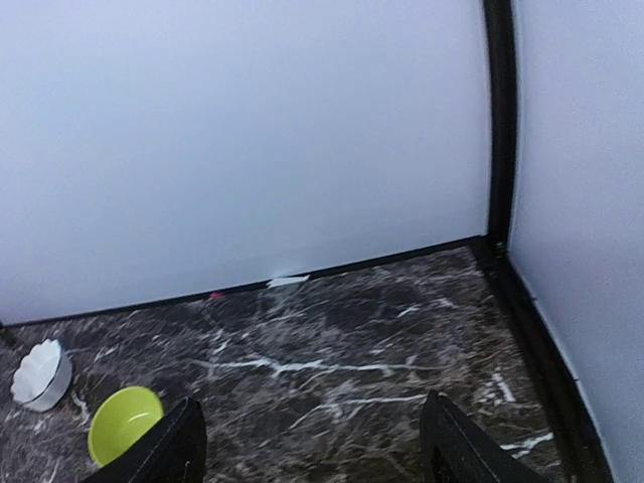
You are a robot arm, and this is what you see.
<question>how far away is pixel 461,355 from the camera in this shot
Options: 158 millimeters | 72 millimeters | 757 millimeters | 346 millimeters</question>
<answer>346 millimeters</answer>
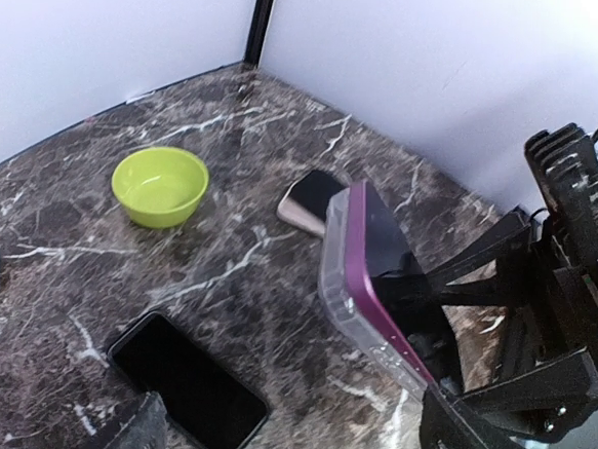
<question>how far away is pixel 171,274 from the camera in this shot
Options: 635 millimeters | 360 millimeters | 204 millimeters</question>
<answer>360 millimeters</answer>
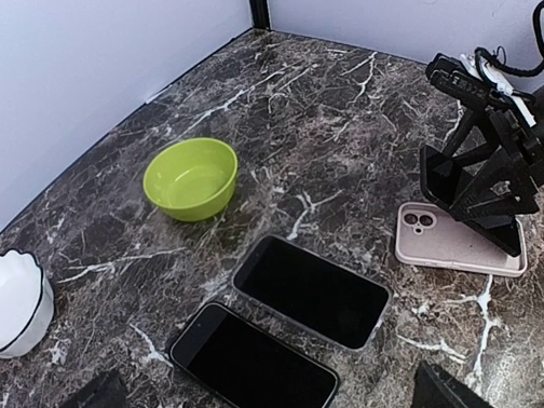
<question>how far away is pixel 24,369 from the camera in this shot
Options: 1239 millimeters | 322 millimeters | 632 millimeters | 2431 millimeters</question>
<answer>322 millimeters</answer>
